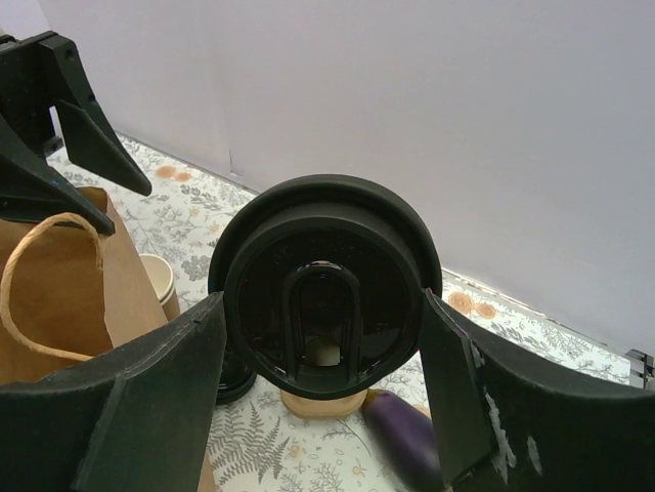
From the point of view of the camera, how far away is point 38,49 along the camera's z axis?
0.891 feet

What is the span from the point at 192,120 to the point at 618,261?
2.393 ft

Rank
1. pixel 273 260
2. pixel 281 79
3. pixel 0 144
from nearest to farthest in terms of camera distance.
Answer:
pixel 273 260
pixel 0 144
pixel 281 79

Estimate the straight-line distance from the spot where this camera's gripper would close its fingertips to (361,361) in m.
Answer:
0.027

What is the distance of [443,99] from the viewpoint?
50.1cm

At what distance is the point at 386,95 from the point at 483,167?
6.34 inches

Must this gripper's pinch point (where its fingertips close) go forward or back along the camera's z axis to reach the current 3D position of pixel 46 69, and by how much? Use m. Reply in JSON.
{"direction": "forward", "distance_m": 0.132}

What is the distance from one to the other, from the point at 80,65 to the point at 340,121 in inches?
14.61

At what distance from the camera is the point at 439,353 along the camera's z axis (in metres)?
0.122

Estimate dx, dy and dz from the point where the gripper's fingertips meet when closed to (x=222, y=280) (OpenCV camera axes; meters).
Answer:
(-0.038, -0.008, 0.000)

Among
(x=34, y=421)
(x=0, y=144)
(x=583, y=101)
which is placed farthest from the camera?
(x=583, y=101)

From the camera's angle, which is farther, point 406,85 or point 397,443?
point 406,85

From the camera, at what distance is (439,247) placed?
0.665m

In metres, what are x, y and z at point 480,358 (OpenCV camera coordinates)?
(0.034, 0.024, 0.090)

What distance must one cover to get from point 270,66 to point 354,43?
0.146 meters

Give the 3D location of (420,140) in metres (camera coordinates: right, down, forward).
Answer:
(0.127, -0.151, 0.554)

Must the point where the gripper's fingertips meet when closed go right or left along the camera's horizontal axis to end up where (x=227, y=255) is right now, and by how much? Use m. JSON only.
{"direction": "left", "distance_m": 0.035}

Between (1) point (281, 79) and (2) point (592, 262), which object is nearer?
(2) point (592, 262)

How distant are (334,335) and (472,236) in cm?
51.8

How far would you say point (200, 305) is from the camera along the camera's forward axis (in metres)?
0.130

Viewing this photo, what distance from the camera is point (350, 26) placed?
49.7 cm

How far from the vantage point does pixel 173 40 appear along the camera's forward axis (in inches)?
25.71

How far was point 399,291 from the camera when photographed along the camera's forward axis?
0.453 feet

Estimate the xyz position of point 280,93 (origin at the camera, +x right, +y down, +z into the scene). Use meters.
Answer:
(-0.072, -0.241, 0.618)

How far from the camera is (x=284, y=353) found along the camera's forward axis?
0.501 ft

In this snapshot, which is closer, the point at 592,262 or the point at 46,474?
the point at 46,474

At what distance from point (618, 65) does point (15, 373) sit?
618mm
